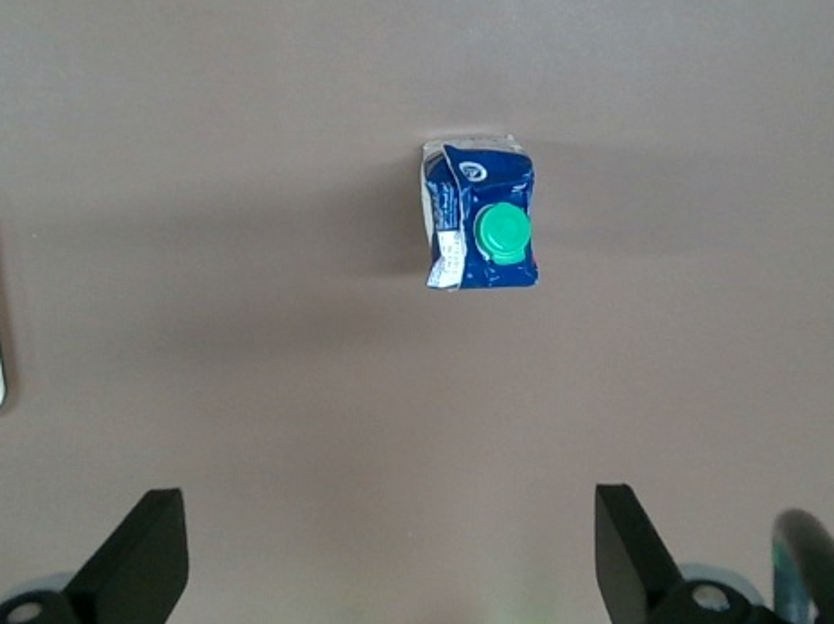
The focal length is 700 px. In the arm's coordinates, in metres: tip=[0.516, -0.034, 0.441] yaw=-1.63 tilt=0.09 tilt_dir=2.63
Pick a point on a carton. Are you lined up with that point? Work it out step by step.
Carton: pixel (479, 219)
Where the gripper would land: (431, 261)
Offset right in the picture ≈ 0.028 m
Offset up in the picture ≈ 0.026 m
Picture right, in the arm's axes = (cos(yaw), sin(yaw)) = (cos(-1.63), sin(-1.63)) = (-0.059, -0.998)
Picture up, in the arm's axes = (-sin(yaw), cos(yaw)) = (0.998, -0.059)
Move = offset right * picture right + offset up * picture up = 0.028 * (-0.059, -0.998) + 0.026 * (0.998, -0.059) = (0.024, -0.029) m
New position = tip + move = (0.516, -0.034) + (0.024, -0.029) = (0.540, -0.063) m
Distance to move = sqrt(0.024^2 + (-0.029)^2) = 0.038 m
Lined up (within 0.02 m)? 0.038 >= 0.02, so no
